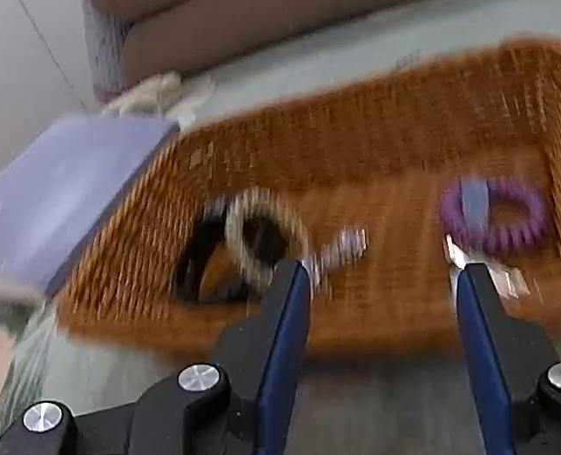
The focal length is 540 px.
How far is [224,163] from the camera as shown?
388 millimetres

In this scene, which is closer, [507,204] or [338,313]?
[338,313]

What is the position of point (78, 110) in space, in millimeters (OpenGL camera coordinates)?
(-604, 320, -1475)

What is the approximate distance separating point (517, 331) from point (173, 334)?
0.17 m

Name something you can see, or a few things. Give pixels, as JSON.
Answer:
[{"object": "purple coil bracelet", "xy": [496, 215]}, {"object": "pearl bracelet", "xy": [234, 237]}]

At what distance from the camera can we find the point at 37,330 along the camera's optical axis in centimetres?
41.8

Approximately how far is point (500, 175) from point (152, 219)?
0.22 meters

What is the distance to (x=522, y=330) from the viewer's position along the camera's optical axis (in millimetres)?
90

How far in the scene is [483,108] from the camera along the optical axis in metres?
0.29

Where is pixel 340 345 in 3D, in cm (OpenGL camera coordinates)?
(2.0, -4.2, -18.5)

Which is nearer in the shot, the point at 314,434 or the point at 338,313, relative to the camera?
the point at 338,313

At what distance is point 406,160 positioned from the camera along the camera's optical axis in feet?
1.06

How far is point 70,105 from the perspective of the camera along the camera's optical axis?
57.14 inches

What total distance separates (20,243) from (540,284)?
1.523 feet

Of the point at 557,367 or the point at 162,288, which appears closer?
the point at 557,367

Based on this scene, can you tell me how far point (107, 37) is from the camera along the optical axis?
78.2 cm

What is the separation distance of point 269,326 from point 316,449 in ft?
0.48

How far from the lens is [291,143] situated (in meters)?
0.36
